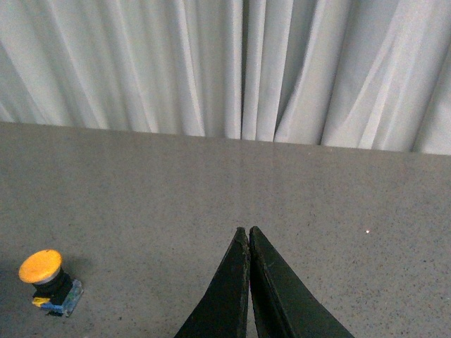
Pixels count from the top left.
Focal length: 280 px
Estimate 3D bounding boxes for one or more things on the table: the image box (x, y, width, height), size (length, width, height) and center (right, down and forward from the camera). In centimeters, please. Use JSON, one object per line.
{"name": "orange and black device", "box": [19, 249, 64, 68], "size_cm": [3.7, 3.5, 7.2], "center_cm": [-18.4, 12.8, 29.6]}

